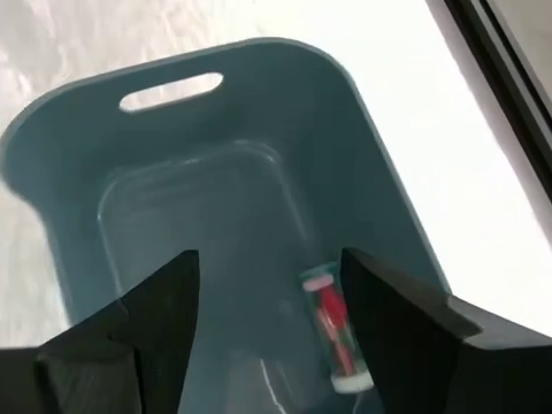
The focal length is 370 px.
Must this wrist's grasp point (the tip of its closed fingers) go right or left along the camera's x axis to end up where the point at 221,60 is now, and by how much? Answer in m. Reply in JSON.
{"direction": "left", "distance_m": 0.023}

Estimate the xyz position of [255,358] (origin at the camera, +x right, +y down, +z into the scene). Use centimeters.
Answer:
(-1.1, 8.1, 20.0)

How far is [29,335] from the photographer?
0.180 meters

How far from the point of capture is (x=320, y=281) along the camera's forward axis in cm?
20.5

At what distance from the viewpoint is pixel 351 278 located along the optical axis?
0.101 metres

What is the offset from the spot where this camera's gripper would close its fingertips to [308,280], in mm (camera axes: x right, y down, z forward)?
(17, 22, 98)

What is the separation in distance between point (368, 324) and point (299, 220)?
132 millimetres

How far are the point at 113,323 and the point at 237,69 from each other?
0.423 feet

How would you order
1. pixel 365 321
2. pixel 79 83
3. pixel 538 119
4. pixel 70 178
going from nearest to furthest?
pixel 365 321, pixel 79 83, pixel 70 178, pixel 538 119

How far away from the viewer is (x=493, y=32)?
27.6cm

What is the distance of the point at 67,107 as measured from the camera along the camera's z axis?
13.7cm

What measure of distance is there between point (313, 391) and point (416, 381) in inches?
5.64

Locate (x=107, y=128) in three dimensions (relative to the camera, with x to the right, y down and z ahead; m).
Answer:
(-0.075, -0.035, 0.160)

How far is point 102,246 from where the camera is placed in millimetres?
193

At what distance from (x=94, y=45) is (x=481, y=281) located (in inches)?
11.12

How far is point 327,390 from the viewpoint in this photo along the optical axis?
203mm

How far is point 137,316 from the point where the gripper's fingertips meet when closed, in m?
0.052

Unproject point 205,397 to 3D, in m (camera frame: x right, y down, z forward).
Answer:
(-0.037, 0.098, 0.190)

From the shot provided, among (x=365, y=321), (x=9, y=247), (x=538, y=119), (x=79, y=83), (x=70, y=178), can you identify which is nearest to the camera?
(x=365, y=321)

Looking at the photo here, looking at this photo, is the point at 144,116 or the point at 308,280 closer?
the point at 144,116

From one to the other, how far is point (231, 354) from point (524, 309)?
18.4cm

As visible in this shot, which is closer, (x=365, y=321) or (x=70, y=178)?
(x=365, y=321)

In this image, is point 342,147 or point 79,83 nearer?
point 79,83

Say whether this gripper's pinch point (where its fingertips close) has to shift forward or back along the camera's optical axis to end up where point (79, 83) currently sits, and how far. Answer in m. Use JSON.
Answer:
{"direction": "forward", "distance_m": 0.025}

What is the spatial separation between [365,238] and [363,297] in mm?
93

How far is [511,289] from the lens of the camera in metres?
0.246

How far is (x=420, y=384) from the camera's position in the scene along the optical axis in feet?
0.237
